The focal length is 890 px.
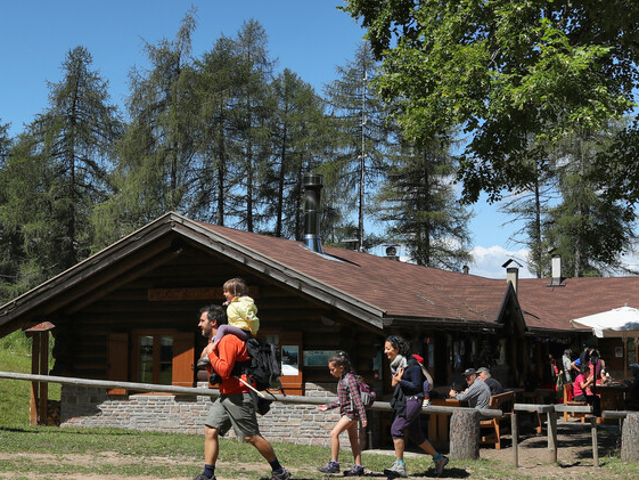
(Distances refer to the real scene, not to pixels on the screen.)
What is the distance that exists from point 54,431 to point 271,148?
28.2 metres

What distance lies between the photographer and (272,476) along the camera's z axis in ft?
30.5

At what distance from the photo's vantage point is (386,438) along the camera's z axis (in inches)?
652

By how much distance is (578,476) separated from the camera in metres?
12.4

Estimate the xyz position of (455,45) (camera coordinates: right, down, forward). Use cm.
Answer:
(234, -336, 1518)

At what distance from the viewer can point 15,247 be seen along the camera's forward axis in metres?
45.6

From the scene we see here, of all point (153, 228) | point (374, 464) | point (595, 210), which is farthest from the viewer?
point (595, 210)

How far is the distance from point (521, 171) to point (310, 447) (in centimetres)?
731

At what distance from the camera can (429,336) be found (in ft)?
60.7

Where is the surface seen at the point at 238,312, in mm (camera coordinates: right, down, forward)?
(-800, 730, 8986)

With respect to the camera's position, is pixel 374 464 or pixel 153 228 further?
pixel 153 228

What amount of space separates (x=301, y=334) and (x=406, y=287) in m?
4.09

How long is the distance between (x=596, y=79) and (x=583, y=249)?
30503 millimetres

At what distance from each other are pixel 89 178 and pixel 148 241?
2753 centimetres

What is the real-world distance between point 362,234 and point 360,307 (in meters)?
26.6

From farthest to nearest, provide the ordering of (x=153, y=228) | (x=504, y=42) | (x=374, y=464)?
(x=153, y=228)
(x=504, y=42)
(x=374, y=464)

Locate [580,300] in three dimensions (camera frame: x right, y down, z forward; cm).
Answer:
(943, 218, 3131)

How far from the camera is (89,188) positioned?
143 ft

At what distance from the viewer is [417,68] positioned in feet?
52.4

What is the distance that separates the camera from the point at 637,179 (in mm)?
18948

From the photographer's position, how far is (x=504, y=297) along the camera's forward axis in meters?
20.5

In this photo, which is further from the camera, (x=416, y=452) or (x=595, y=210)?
(x=595, y=210)

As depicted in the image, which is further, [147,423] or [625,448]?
[147,423]
